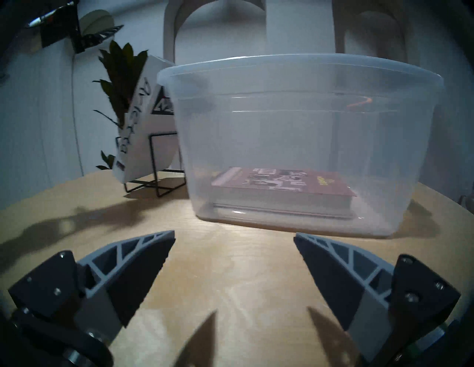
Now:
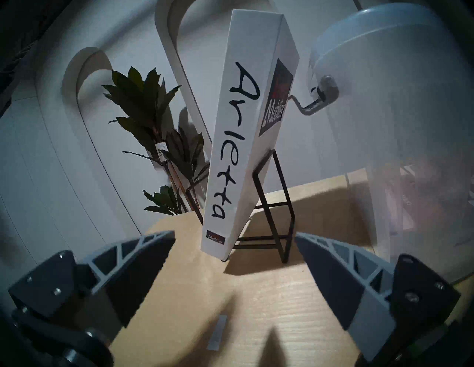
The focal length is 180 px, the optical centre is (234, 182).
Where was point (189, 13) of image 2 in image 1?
[197, 12]
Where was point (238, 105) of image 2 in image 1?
[141, 96]
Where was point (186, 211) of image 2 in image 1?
hidden
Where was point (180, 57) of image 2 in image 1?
[175, 46]
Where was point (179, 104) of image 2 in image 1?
hidden
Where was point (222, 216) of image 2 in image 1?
[125, 152]
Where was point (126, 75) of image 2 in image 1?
[121, 47]
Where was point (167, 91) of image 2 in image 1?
hidden
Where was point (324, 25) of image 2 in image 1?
hidden
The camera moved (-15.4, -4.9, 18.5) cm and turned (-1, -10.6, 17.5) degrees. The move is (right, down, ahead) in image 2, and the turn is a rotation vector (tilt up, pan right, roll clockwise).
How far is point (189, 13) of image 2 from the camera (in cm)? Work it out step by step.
Match in image 1: (197, 12)
Lens distortion: too large to triangulate
Depth ≈ 118.1 cm
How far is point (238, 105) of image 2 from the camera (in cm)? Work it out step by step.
Match in image 1: (141, 96)
Lens distortion: too large to triangulate
Depth ≈ 15.1 cm
